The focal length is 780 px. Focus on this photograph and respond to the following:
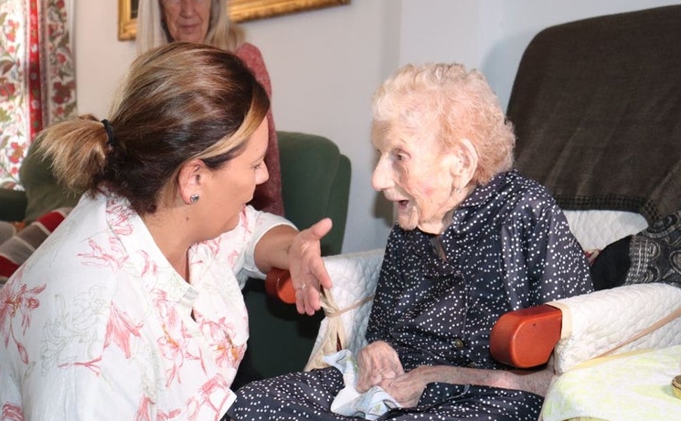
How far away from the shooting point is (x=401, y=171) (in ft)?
4.71

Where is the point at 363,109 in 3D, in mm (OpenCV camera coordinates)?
(77, -340, 2605)

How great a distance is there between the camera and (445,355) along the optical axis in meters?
1.45

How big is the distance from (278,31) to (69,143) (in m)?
1.78

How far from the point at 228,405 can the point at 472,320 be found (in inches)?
18.3

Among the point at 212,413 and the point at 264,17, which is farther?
the point at 264,17

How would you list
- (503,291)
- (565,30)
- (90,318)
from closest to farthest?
(90,318)
(503,291)
(565,30)

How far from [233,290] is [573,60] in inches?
37.4

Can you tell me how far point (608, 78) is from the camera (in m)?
1.73

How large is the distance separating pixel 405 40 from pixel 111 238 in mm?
1295

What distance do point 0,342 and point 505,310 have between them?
2.81 feet

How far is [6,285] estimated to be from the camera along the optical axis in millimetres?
1302

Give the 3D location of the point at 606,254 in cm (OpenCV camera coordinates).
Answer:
(52, 9, 151)

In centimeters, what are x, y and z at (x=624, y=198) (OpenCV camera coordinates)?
(59, -2, 161)

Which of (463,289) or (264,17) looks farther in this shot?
(264,17)

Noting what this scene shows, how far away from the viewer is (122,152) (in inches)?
49.8

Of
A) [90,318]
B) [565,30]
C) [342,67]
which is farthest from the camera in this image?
[342,67]

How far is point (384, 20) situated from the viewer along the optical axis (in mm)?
2493

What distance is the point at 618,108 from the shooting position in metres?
1.69

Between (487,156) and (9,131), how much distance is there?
148 inches

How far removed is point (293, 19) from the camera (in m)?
2.87

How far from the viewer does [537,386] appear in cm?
131
